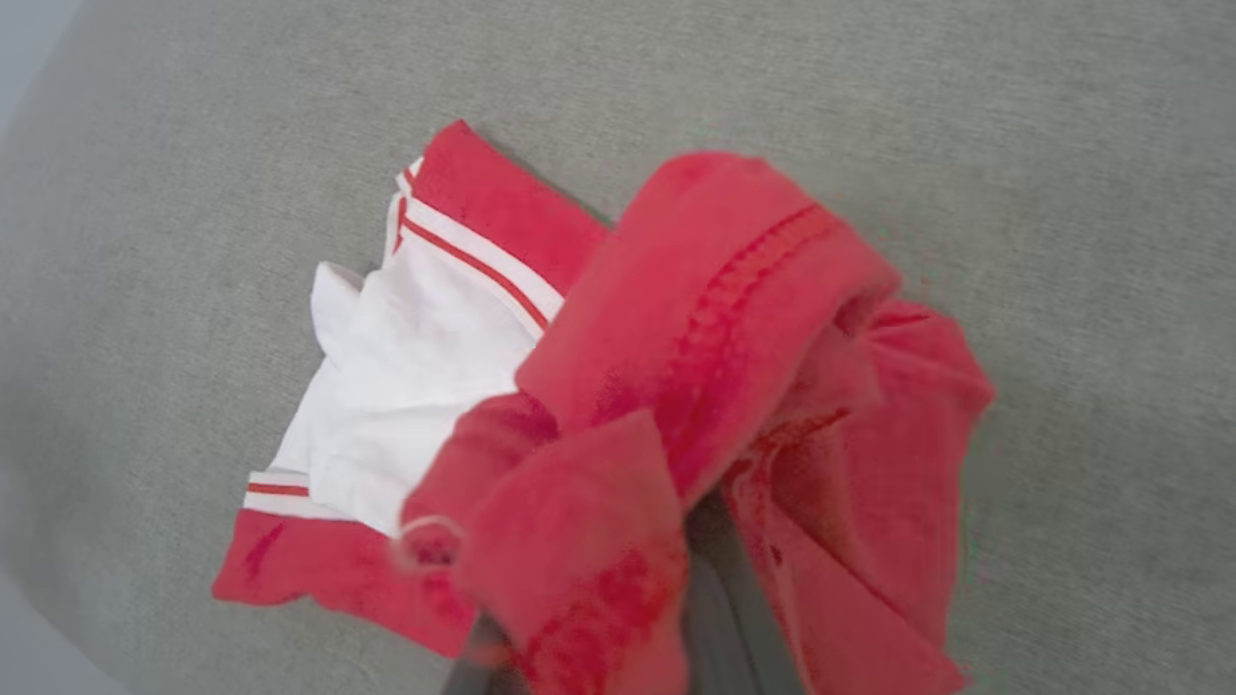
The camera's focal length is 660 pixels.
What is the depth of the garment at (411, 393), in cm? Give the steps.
True size ≈ 18.3 cm
Edge pixels: (338, 608), (495, 149)
Size in pixels = √((495 − 338)² + (608 − 149)²) = 485 px
Depth = focal length × true size / size in pixels = 660 × 18.3 / 485 = 24.9 cm
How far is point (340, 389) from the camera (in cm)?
25.5
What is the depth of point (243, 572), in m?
0.25
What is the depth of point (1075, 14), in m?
0.23
